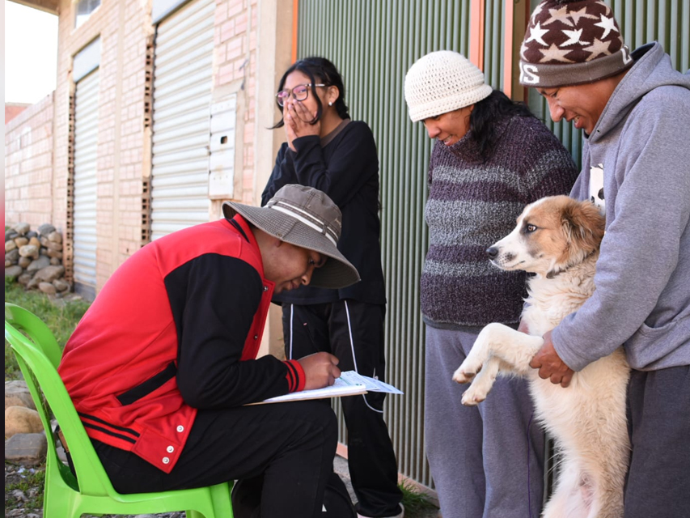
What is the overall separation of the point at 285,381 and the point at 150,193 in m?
7.59

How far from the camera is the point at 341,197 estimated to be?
10.8 ft

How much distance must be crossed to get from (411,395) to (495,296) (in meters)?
1.64

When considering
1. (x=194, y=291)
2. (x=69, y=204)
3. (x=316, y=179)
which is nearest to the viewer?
(x=194, y=291)

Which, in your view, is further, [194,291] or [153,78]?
[153,78]

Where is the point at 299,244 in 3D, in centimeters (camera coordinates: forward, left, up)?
(229, 14, 4)

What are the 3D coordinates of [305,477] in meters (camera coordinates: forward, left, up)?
(2.15, 0.11, -0.64)

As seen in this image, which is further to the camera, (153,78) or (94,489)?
(153,78)

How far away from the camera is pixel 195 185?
7740mm

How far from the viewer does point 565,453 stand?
224cm

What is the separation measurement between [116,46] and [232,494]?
32.3ft

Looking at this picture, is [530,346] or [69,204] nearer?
[530,346]

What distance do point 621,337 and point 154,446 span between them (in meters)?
1.28

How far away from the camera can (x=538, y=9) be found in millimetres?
2032

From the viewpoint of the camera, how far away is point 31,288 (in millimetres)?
13860

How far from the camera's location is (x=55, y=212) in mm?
15604

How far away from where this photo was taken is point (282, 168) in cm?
354

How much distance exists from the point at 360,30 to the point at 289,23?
3.60 feet

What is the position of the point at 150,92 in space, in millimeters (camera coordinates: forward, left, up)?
(9593, 2466, 2122)

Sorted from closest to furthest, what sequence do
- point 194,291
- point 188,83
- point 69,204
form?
point 194,291 → point 188,83 → point 69,204

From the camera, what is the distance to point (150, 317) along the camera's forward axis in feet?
6.90

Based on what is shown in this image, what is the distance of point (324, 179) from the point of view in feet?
10.7

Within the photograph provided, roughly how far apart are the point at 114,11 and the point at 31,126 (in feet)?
28.8
